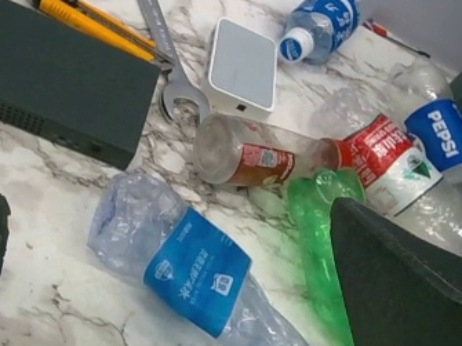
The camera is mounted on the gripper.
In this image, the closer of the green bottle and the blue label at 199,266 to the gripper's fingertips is the blue label.
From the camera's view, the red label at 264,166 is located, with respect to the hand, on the right.
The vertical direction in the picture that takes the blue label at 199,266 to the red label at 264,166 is up.
